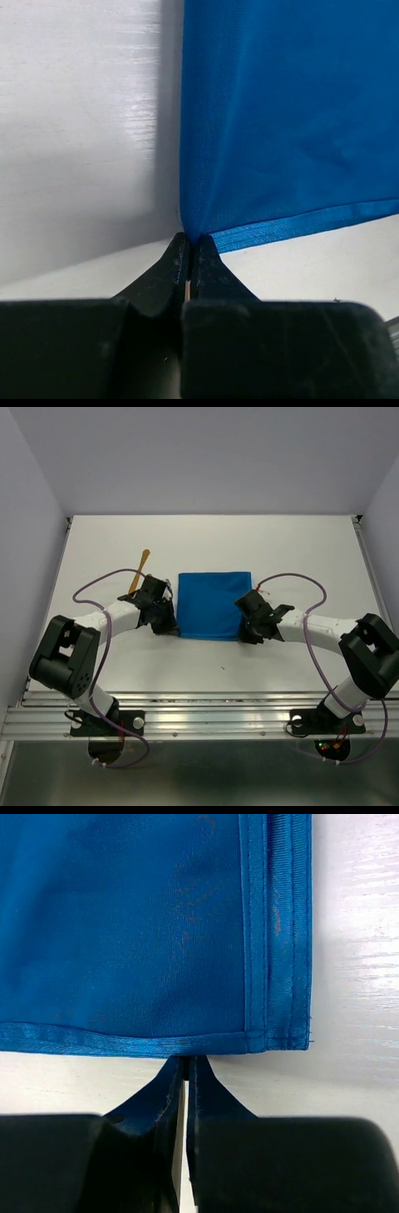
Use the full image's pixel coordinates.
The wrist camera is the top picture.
Depth of the cloth at column 322, row 117 from the viewer in cm? Approximately 15.3 centimeters
Is the spot at column 210, row 274 located more distant from the camera compared to the spot at column 272, row 49? Write 1 for yes and 0 for no. 0
Guess how far the spot at column 54, row 240 is from the lens. Report lengths in cm. Approximately 13.3 centimeters
How much more depth does the spot at column 0, row 266 have than the spot at column 27, row 30 in cm? Approximately 3.4 centimeters
Guess how far the spot at column 231, row 86 is from the lens. Report lengths in cm. Approximately 12.5 centimeters
